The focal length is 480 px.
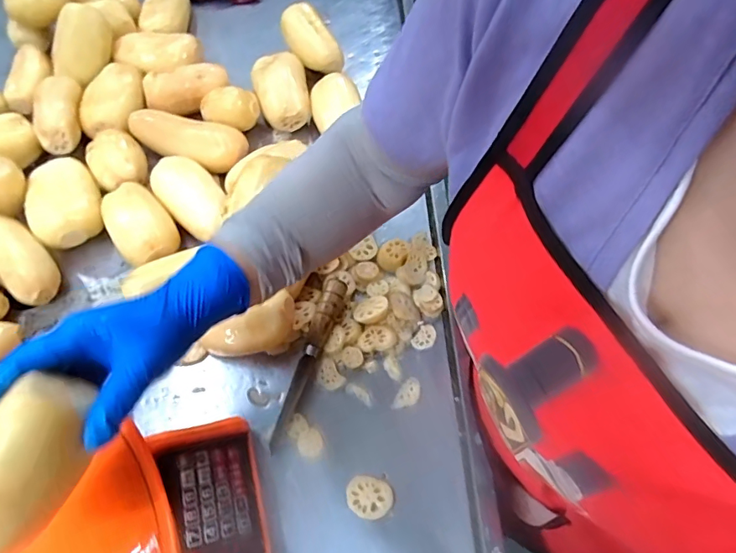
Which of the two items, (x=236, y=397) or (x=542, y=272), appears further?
(x=236, y=397)

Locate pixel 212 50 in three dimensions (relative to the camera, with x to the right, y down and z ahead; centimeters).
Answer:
(-27.6, -39.9, 83.8)

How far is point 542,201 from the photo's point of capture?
0.238m

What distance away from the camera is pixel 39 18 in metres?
0.750

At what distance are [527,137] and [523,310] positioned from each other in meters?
0.089

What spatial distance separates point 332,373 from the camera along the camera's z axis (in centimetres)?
54.9

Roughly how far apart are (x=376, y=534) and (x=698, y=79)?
463mm

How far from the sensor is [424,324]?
0.576 metres

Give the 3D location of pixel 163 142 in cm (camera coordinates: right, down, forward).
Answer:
(-28.6, -18.7, 66.0)

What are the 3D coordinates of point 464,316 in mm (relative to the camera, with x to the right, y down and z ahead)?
(60, 25, 295)

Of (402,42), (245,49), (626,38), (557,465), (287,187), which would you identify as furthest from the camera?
(245,49)

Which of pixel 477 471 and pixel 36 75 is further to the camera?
pixel 36 75

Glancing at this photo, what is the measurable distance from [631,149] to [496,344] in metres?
0.123

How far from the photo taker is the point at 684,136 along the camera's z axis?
188 millimetres

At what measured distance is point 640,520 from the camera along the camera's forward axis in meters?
0.232

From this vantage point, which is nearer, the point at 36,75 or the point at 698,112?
the point at 698,112

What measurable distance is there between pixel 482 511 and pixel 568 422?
27.1cm

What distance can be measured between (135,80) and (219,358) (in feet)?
1.481

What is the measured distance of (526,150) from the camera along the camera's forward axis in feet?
0.788

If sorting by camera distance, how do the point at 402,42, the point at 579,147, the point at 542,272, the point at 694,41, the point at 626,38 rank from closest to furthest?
the point at 694,41 → the point at 626,38 → the point at 579,147 → the point at 542,272 → the point at 402,42

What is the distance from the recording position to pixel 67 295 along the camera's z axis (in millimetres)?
597

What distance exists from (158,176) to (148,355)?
37.2cm

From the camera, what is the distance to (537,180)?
9.38 inches
